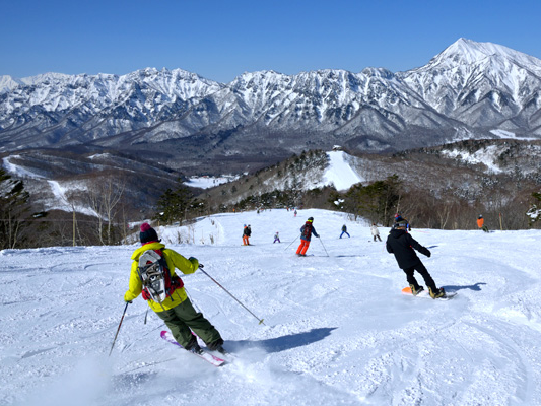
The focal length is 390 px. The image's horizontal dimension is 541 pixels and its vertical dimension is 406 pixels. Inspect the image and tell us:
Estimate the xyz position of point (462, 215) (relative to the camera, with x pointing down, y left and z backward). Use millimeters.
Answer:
(1598, -24009, -46337)

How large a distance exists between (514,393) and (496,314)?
270cm

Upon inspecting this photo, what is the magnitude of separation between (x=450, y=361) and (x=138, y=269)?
3.83 m

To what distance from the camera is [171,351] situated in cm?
519

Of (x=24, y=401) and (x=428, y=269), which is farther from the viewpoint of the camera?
(x=428, y=269)

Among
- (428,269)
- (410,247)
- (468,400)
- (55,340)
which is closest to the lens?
(468,400)

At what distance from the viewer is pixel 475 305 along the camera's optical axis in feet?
21.5

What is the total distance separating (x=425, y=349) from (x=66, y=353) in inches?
178

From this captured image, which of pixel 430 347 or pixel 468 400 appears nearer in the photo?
pixel 468 400

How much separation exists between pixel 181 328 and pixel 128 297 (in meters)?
0.72

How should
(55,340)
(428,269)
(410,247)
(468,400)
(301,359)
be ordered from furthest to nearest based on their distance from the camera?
(428,269)
(410,247)
(55,340)
(301,359)
(468,400)

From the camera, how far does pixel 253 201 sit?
7475cm

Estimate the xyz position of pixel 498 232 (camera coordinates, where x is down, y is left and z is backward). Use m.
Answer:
(1.48, -11.27, -18.06)

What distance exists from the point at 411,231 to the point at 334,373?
19094 millimetres

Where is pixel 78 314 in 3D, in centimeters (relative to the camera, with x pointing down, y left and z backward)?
(182, 309, -685)

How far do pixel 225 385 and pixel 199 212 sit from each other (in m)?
51.3

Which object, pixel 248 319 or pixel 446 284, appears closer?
pixel 248 319

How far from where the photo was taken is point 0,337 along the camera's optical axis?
5760 millimetres

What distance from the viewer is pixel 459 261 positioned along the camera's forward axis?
35.2ft

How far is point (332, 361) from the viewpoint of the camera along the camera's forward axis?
15.0 ft

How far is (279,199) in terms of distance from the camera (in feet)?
232

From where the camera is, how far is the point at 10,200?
36.1 m

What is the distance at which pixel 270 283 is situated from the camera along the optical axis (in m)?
9.00
